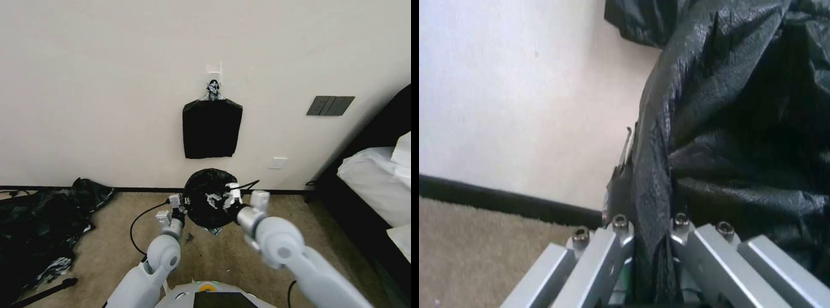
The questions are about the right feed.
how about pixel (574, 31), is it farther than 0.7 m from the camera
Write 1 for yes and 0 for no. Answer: 0
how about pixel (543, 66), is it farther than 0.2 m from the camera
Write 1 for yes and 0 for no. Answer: 1
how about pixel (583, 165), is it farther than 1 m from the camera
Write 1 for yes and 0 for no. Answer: 0
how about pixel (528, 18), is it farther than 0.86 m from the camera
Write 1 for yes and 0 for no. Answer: 0
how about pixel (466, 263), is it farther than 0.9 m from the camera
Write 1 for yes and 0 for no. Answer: 0
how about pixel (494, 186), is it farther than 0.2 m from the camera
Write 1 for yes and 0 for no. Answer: 1
